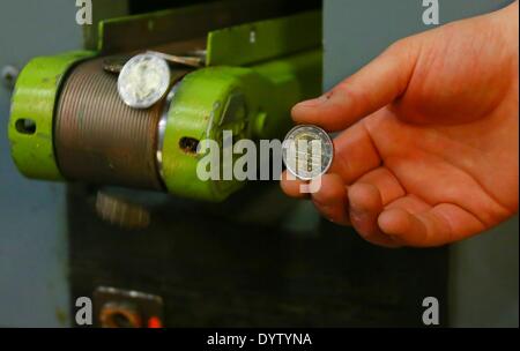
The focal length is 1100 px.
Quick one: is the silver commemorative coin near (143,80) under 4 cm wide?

Yes.

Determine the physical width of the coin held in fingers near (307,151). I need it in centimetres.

2.5 cm or so.

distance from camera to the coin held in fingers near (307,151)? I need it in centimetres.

Close to 50.4 cm.

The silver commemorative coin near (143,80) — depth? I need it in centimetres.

Roughly 51.3 cm from the viewpoint.

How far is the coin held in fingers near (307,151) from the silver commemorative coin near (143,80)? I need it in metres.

approx 0.084 m

